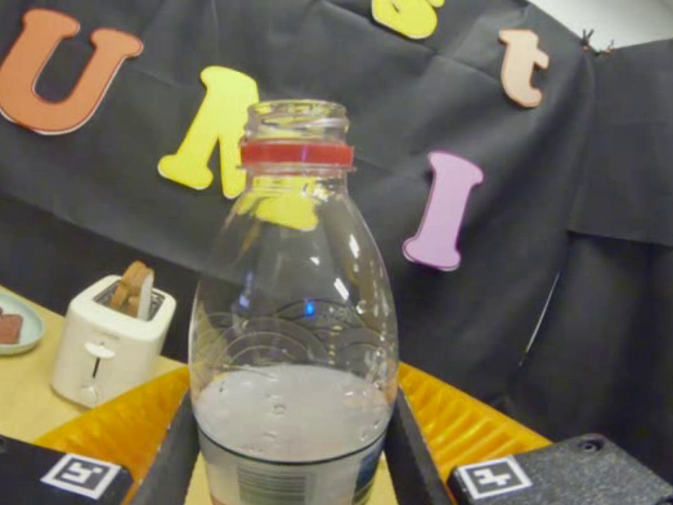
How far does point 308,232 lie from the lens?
0.10 m

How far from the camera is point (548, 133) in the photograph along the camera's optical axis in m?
1.05

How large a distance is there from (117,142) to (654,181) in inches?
50.79

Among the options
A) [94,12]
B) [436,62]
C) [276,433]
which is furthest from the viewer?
[436,62]

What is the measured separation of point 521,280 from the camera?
41.55 inches

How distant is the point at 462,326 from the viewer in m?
1.01

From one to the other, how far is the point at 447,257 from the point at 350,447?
2.960 ft

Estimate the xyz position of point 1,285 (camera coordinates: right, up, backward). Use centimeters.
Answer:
(-67.0, -10.4, -66.0)

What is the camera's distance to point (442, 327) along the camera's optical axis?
0.99 m

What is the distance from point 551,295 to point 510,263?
197 mm

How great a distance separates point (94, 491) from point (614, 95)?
4.781ft

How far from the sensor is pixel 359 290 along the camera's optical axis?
0.11 meters

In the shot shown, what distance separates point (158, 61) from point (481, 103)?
78.5 cm

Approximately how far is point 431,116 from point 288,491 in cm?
96.9

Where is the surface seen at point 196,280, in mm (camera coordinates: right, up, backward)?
(-271, -67, -791)

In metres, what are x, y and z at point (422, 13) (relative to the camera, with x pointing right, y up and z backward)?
(0.242, 0.690, -0.907)

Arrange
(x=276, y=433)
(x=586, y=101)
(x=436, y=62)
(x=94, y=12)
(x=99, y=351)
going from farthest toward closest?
(x=586, y=101) > (x=436, y=62) > (x=94, y=12) > (x=99, y=351) > (x=276, y=433)

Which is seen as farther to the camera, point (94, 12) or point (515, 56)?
point (515, 56)

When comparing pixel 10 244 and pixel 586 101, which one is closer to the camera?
pixel 10 244

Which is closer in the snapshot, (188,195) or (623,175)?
(188,195)

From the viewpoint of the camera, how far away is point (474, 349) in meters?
1.03

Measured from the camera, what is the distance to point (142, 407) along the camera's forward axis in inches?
4.20

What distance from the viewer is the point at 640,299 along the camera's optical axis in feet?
2.77
